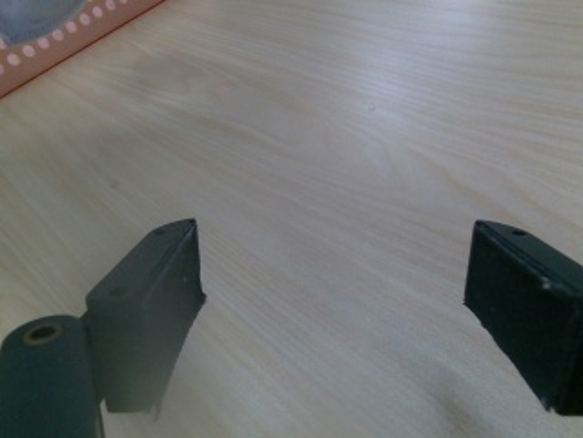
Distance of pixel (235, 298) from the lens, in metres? 0.175 m
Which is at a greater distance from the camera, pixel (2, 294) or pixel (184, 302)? pixel (2, 294)
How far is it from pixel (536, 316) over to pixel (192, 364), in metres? 0.129 m
